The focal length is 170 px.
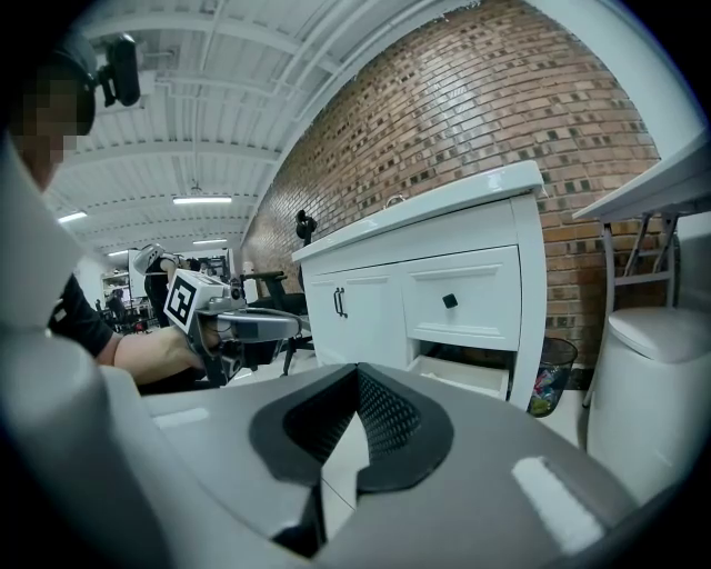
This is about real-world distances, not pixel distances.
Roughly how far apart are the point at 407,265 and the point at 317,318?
607 mm

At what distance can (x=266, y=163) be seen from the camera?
2.39m

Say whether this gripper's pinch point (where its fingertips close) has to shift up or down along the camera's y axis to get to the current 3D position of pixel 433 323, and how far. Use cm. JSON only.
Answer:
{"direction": "down", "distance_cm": 5.1}

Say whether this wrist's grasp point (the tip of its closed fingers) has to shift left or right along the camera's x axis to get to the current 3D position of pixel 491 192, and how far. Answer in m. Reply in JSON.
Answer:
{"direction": "right", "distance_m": 0.246}

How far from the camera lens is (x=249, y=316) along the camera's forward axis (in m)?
0.19

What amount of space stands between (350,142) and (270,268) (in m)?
2.76

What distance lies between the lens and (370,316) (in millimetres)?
573

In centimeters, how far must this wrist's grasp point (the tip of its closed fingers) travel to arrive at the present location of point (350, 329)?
58.3

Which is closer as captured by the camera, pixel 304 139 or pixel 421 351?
pixel 421 351

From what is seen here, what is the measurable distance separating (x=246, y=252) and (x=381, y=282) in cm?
469.6

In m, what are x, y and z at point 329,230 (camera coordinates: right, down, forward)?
(-0.241, -0.464, 1.427)

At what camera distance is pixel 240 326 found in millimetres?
174

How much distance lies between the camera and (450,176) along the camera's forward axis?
0.65m

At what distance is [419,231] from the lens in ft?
1.29

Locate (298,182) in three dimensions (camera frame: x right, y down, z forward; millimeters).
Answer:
(-697, -1199, 1768)

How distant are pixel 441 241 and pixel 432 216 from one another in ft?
0.20

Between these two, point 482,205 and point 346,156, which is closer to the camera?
point 482,205

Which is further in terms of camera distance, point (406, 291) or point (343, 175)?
point (343, 175)

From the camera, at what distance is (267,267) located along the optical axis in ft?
10.93

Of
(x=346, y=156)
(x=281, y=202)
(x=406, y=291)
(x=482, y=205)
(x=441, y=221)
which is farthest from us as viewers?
(x=281, y=202)

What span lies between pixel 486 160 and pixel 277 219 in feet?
8.81

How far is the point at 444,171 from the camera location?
2.173ft

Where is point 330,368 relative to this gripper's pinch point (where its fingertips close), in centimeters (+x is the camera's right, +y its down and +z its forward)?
(-1.0, 0.2, -0.5)

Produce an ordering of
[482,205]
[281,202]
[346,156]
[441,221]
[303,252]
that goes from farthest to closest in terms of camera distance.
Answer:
[281,202] > [346,156] > [303,252] > [441,221] > [482,205]

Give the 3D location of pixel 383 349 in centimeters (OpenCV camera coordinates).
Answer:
(9.3, 22.8, 55.0)

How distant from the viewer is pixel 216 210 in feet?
10.53

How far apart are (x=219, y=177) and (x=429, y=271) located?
397.4 cm
